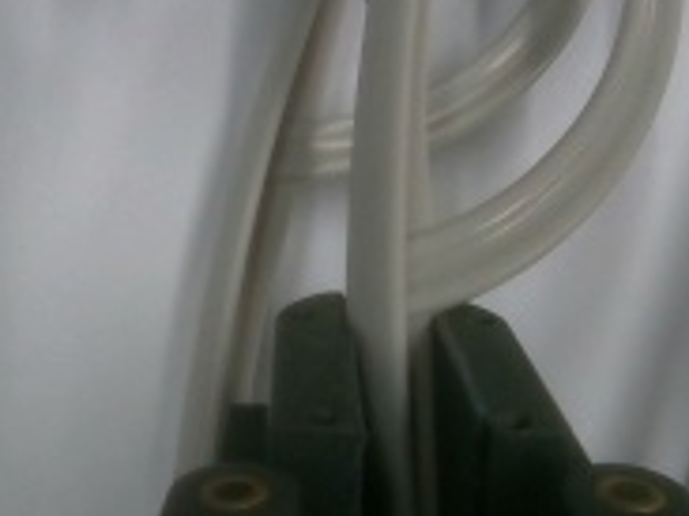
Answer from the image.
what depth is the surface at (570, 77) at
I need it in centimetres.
Its depth is about 15.5 cm.
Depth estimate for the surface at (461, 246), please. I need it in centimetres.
Looks like 10.6 cm.
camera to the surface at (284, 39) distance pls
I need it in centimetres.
Roughly 13.9 cm.
